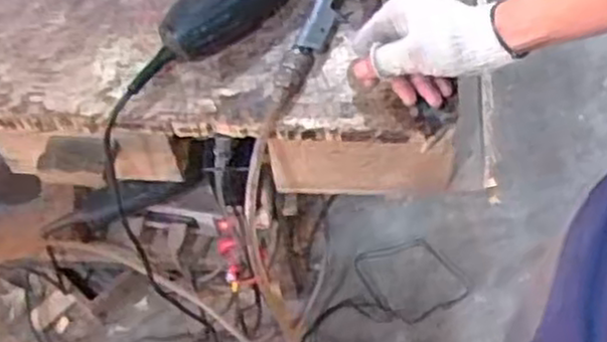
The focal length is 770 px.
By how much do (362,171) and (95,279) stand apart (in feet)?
2.337

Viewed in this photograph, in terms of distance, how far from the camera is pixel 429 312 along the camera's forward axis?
4.287 ft

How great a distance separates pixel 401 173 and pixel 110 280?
71.6cm

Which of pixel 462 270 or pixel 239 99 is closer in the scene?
pixel 239 99

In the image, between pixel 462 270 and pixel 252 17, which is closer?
pixel 252 17

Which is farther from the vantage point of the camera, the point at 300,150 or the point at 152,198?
the point at 152,198

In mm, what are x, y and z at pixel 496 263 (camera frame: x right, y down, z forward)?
(336, 161, 1324)

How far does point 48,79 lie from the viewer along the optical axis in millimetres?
689

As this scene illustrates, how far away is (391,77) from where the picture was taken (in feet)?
2.081

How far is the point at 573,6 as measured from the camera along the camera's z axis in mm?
526

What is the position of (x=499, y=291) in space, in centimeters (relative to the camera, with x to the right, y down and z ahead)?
(33.7, 20.7, 131.0)

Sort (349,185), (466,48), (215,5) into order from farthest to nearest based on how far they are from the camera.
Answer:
(349,185), (215,5), (466,48)

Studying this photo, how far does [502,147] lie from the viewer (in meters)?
1.361

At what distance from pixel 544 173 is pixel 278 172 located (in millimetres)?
787

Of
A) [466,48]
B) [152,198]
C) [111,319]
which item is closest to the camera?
[466,48]

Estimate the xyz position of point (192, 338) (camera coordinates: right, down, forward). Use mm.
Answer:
(-171, 265, 1292)

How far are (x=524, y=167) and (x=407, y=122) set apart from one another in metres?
0.777

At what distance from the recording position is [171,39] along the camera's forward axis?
0.655 m

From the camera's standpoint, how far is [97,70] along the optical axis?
688mm

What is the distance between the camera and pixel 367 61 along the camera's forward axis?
646 mm

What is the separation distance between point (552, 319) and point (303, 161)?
275mm

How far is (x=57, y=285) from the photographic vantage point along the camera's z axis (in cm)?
133.1

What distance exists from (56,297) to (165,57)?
0.784 meters
